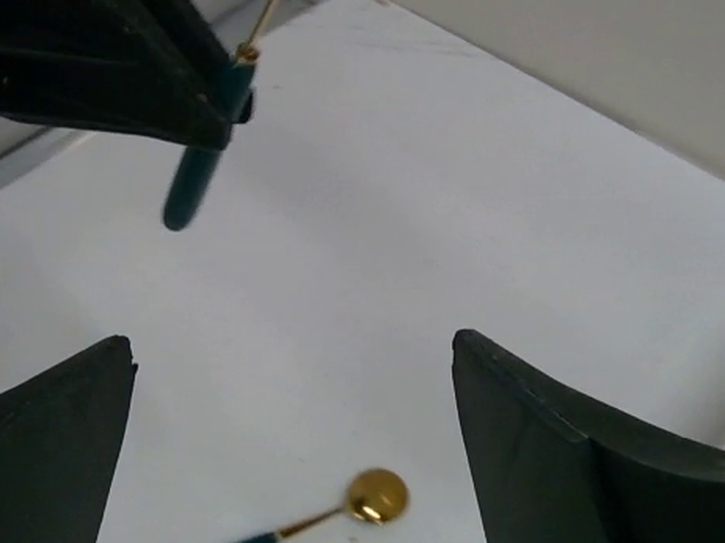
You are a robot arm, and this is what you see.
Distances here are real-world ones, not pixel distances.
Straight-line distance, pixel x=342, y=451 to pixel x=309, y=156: 12.7 inches.
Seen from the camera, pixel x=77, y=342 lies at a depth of 21.3 inches.
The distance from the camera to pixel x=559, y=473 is 3.4 inches.
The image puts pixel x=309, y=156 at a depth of 26.1 inches.
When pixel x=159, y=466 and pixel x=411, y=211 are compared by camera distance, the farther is pixel x=411, y=211.
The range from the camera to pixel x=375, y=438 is 19.1 inches.
